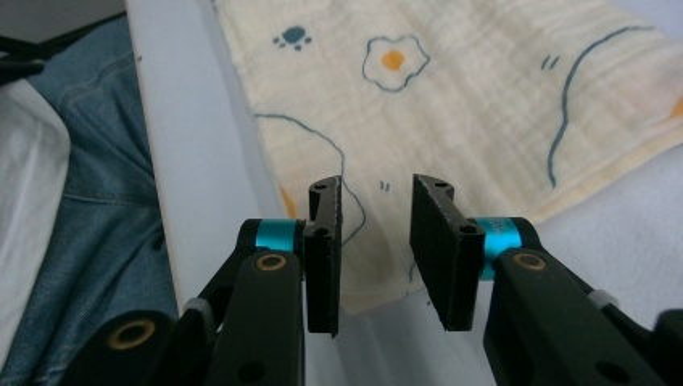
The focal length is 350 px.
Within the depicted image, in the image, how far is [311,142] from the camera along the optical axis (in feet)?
0.46

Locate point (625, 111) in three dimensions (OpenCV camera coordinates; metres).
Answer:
(0.095, -0.027, 0.116)

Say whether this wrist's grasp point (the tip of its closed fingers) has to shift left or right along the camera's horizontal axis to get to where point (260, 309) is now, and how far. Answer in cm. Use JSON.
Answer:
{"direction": "left", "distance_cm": 2.2}

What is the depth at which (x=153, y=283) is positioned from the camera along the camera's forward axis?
0.697 feet

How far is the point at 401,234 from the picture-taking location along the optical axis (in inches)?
4.60

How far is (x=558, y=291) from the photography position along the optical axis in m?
0.06

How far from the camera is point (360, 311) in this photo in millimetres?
109

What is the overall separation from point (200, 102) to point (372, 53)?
8.1 centimetres

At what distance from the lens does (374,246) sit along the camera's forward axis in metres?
0.12

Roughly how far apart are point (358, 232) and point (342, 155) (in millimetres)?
32

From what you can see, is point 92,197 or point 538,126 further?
point 92,197

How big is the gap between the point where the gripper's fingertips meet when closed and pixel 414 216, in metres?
0.02

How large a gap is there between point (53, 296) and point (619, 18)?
30.9cm

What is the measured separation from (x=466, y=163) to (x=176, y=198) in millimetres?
112

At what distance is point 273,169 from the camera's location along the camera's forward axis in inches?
5.38

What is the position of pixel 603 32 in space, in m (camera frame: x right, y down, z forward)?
(0.092, -0.056, 0.122)

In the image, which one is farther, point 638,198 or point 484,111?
point 484,111

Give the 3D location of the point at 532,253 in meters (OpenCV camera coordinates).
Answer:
(0.037, 0.012, 0.068)

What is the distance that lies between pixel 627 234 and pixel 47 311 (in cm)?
28.2

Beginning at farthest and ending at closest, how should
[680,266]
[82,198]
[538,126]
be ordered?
[82,198] → [538,126] → [680,266]

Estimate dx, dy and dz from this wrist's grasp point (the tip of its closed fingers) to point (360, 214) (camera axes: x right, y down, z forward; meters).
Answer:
(-0.002, 0.001, 0.009)

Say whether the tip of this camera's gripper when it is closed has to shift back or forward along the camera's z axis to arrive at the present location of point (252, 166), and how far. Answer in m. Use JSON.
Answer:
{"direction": "forward", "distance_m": 0.027}

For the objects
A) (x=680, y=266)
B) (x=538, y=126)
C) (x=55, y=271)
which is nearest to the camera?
(x=680, y=266)

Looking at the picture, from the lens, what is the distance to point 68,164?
0.801 ft

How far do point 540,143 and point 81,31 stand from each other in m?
1.55

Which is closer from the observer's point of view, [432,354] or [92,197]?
[432,354]

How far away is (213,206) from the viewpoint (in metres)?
0.14
